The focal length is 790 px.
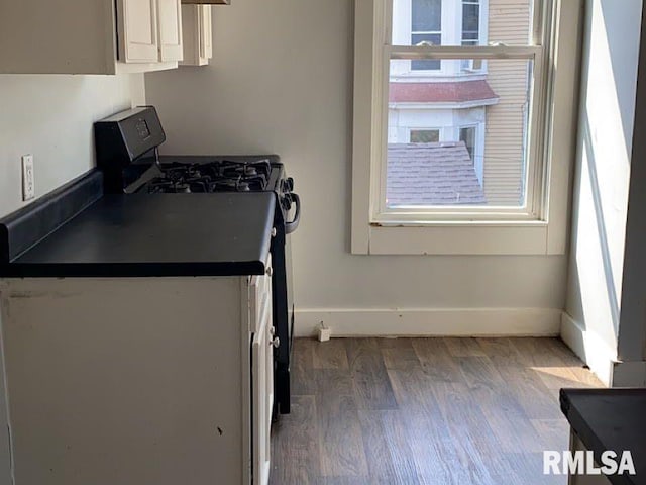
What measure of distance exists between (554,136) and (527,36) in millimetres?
475

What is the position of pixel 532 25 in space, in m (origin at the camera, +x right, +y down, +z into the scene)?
(0.96, -0.99, 3.61)

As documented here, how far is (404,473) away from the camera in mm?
2549

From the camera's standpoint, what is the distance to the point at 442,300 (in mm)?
3805

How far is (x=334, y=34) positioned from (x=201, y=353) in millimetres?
2135

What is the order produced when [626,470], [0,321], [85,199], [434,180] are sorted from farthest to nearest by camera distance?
[434,180], [85,199], [0,321], [626,470]

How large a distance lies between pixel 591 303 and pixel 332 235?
1.20m

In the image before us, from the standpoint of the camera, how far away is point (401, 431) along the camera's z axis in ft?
9.29

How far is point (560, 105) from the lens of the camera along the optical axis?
358 centimetres

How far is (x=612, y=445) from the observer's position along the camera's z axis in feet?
3.16

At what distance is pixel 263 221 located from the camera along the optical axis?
2.17 meters

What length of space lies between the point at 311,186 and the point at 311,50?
2.02 feet

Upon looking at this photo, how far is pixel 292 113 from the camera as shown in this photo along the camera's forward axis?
3.59 metres

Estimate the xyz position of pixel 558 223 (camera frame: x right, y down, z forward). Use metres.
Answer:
(1.10, -0.09, 3.69)

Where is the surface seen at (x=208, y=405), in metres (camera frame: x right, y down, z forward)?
(-0.26, 0.37, 1.79)

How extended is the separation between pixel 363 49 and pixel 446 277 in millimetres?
1136

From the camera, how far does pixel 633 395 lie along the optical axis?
109cm

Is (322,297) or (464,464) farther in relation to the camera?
(322,297)

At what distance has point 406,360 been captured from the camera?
11.5ft

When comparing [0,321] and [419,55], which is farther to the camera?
[419,55]

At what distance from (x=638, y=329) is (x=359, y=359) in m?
1.16

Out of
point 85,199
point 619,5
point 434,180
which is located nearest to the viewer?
point 85,199
